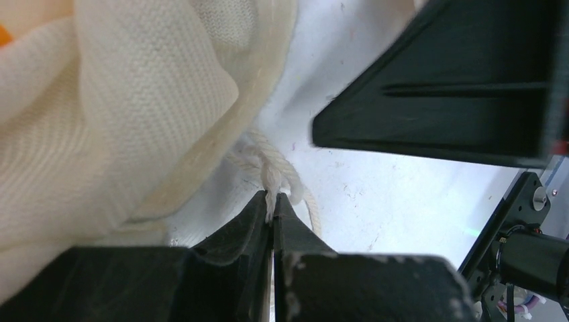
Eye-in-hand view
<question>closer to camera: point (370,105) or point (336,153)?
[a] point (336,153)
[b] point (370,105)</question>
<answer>b</answer>
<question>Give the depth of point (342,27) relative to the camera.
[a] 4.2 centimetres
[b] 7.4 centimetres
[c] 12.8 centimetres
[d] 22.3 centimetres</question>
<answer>d</answer>
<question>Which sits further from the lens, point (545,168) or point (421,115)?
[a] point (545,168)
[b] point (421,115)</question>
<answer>b</answer>
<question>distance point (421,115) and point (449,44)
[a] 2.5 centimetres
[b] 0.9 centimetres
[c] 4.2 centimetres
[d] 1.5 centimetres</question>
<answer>a</answer>
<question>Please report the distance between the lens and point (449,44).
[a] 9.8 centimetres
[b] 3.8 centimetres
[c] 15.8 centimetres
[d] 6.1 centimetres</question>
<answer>a</answer>
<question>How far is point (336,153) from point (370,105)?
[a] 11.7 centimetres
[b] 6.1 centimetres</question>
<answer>a</answer>
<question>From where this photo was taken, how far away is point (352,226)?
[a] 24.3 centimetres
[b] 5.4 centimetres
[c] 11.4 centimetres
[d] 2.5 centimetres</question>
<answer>a</answer>
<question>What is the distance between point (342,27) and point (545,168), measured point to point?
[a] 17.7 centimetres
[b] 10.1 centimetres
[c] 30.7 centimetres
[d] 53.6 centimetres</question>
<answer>a</answer>
